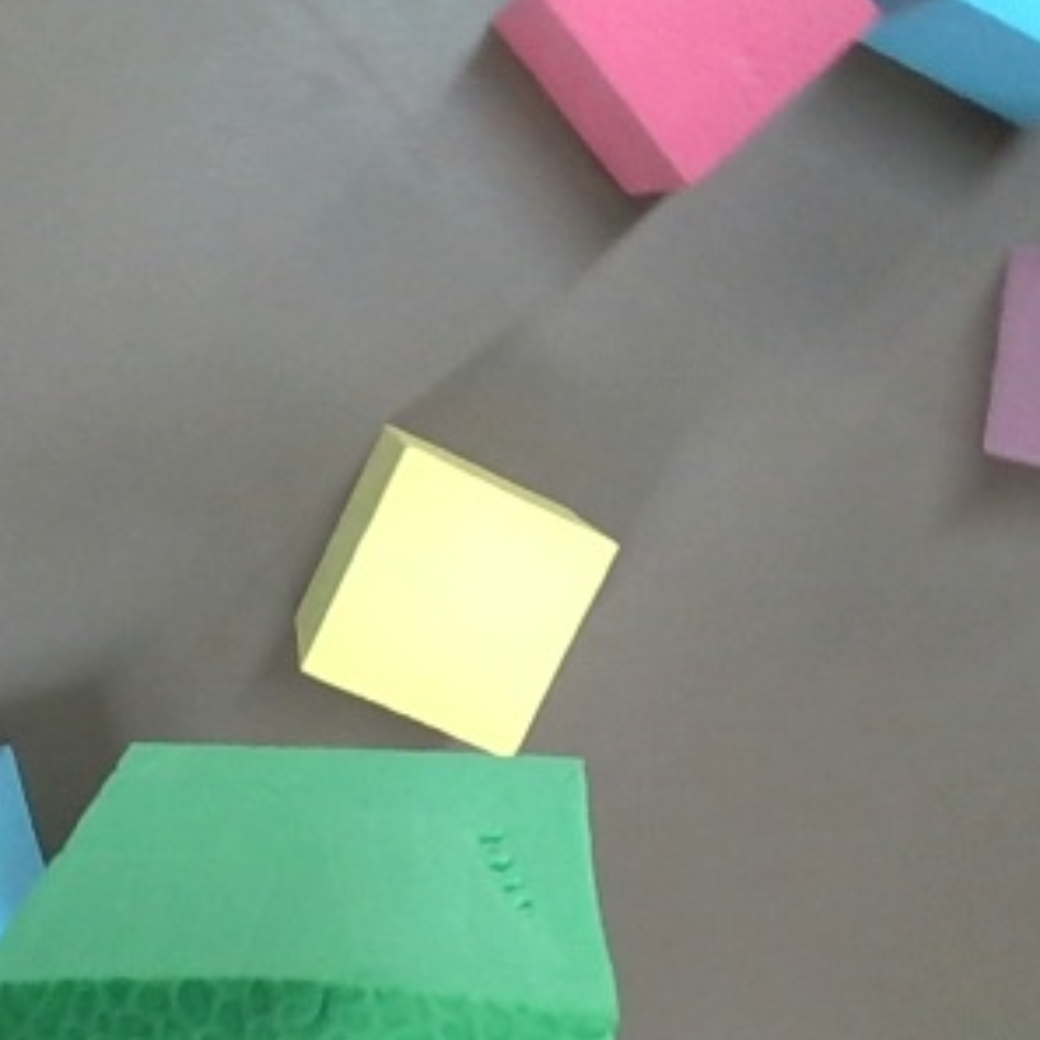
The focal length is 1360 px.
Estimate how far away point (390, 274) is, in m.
0.375
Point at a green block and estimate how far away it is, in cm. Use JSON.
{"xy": [292, 1010], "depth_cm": 12.1}
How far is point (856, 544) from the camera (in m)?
0.406
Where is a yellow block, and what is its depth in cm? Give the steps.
Location: (453, 590)
Edge pixels: (396, 712), (504, 480)
Apparent size = √((504 − 396)² + (712 − 480)²) = 256 px
Real size ≈ 6.4 cm
Distance from the camera = focal length × real size ÷ apparent size = 1360 × 6.4 ÷ 256 = 34.0 cm
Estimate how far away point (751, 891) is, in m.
0.431
